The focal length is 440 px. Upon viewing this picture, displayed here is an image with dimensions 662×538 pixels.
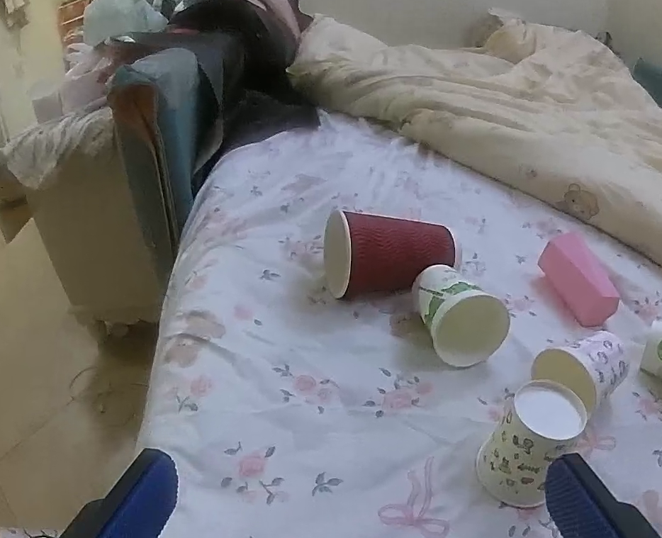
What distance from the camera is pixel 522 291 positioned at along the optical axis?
1.482 feet

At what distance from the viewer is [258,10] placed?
1037 mm

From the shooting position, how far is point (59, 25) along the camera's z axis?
2607mm

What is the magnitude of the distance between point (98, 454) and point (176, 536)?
0.730 metres

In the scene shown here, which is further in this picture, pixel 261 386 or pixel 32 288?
pixel 32 288

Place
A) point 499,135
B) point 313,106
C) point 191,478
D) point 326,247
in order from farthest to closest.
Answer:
point 313,106
point 499,135
point 326,247
point 191,478

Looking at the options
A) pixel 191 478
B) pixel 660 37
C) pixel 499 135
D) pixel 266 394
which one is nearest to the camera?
pixel 191 478

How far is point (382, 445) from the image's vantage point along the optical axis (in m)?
0.296

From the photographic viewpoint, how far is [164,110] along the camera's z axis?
0.484 m

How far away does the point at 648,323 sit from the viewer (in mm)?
398

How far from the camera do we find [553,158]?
0.587m

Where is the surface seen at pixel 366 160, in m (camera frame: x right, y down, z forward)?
(0.057, -0.180, 0.706)

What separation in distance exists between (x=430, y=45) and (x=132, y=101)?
1.335 meters

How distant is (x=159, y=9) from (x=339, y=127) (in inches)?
29.50

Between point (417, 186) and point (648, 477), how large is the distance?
1.581ft

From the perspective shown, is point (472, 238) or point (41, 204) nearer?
point (472, 238)

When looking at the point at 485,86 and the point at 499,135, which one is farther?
the point at 485,86

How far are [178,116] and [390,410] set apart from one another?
0.437 m

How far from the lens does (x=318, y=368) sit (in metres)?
0.357

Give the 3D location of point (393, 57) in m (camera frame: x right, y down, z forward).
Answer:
(0.172, -0.635, 1.186)

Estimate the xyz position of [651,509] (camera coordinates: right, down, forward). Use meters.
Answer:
(0.245, 0.175, 0.228)

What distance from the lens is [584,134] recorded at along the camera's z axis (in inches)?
28.86

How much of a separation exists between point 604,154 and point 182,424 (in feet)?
2.265
